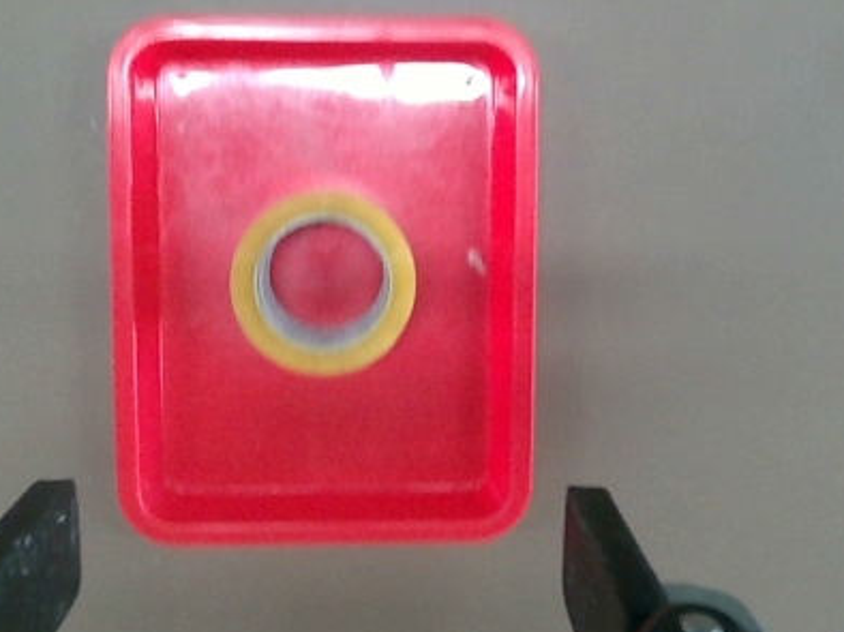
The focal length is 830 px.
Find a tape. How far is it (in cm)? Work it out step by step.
Position in the image: (309, 350)
Edge pixels: (323, 191), (323, 375)
Apparent size = 375 - 191 = 184 px
Actual size ≈ 11.1 cm
Depth = focal length * actual size / apparent size = 830 * 11.1 / 184 = 50.1 cm
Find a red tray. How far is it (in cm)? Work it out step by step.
Position in the image: (324, 178)
Edge pixels: (323, 18), (323, 540)
Apparent size = 540 - 18 = 522 px
Actual size ≈ 33.0 cm
Depth = focal length * actual size / apparent size = 830 * 33.0 / 522 = 52.5 cm
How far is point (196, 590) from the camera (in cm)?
55.9
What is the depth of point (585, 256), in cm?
55.0
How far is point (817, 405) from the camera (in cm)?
56.3
